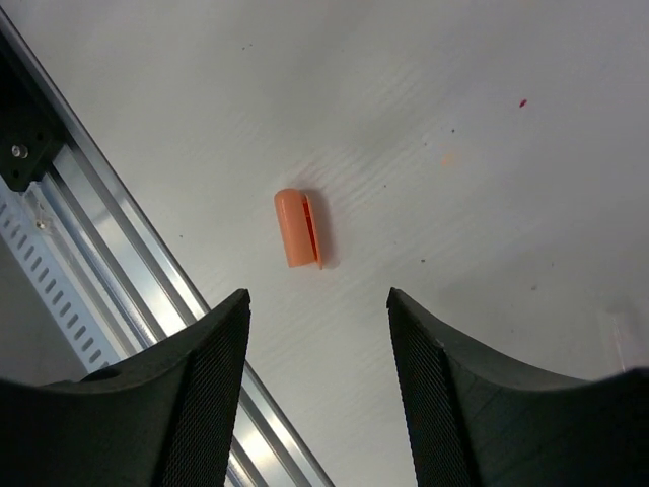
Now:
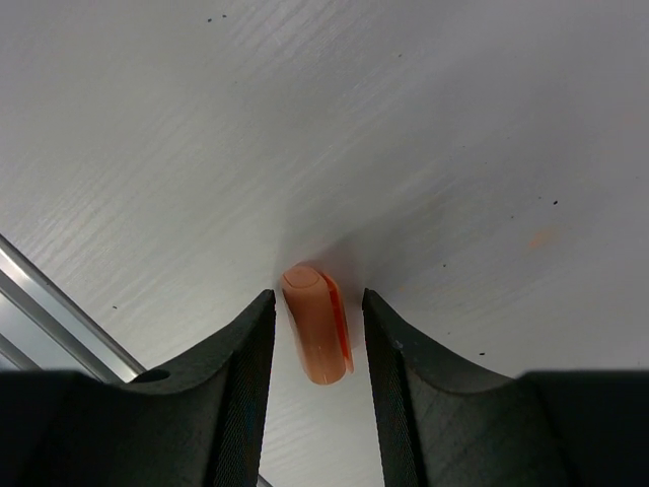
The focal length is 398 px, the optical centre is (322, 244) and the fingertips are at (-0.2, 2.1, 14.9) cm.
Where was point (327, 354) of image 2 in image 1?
[297, 246]
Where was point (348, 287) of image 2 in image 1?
[316, 199]
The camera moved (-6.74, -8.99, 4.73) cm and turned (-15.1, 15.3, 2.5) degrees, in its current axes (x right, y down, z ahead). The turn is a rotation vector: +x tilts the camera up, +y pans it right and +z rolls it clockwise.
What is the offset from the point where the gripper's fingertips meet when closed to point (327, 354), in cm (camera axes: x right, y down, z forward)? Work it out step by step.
In image 1: (297, 246)
Lens distortion: small
Corrected for the turn = (297, 246) rotated by (15.1, -15.3, -2.5) degrees = (180, 139)
Shift in y = 139 - 354 = -215 px
Pixels from centre = 139 - 244 = -105 px
Depth = (focal length * move down - pixels from centre * move ahead) / shift = (398 * (-8.99) - (-105) * 4.73) / (-215) = (-3578.02 - (-496.65)) / (-215) = -3081.37 / (-215) = 14.3 cm
Right of the camera = (x - centre x) * depth / focal length = (327 - 322) * 14.3 / 398 = 0.2 cm
Down from the camera = (y - centre y) * depth / focal length = (354 - 244) * 14.3 / 398 = 4.0 cm
Offset = (right, down, depth) - fingertips = (0.2, 4.0, 14.3) - (-0.2, 2.1, 14.9) = (0.4, 1.9, -0.6) cm
Between the fingers? yes
